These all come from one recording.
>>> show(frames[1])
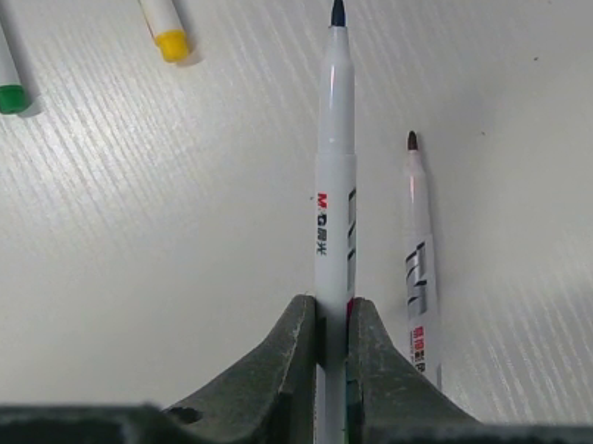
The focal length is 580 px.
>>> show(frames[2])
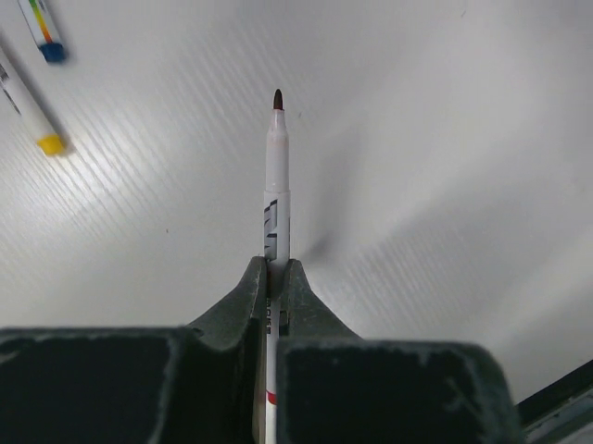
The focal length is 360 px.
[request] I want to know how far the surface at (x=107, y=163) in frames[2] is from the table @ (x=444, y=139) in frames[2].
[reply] roughly 17.7 cm
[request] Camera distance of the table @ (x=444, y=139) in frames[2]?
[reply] Looks like 19.1 cm.
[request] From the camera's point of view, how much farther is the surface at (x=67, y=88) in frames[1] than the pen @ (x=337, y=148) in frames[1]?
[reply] Roughly 8.5 cm farther from the camera.
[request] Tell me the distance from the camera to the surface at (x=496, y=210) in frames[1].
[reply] About 19.8 cm from the camera.
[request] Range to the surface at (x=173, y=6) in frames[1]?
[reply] Looks like 20.3 cm.
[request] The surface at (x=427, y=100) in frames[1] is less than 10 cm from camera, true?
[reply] No.
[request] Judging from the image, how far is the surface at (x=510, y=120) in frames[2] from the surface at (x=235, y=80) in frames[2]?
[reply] They're about 14.6 cm apart.
